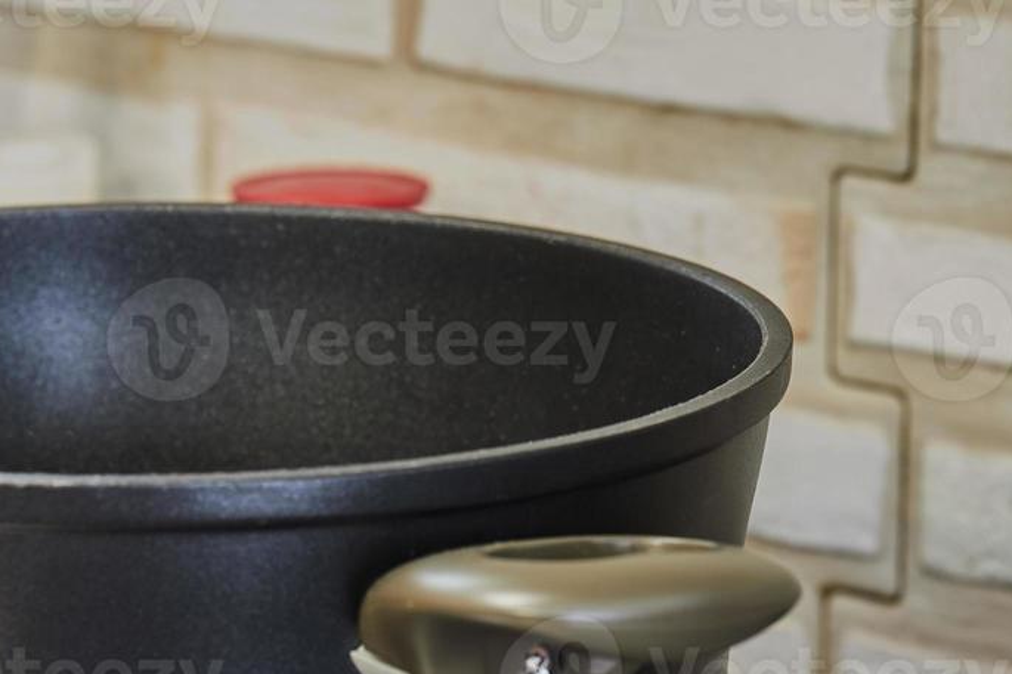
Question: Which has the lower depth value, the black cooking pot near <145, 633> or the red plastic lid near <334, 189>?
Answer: The black cooking pot, by the look of it.

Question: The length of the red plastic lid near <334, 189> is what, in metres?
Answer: Probably 0.05 m.

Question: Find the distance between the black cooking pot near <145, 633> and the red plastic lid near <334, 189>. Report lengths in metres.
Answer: Looks like 0.36 m.

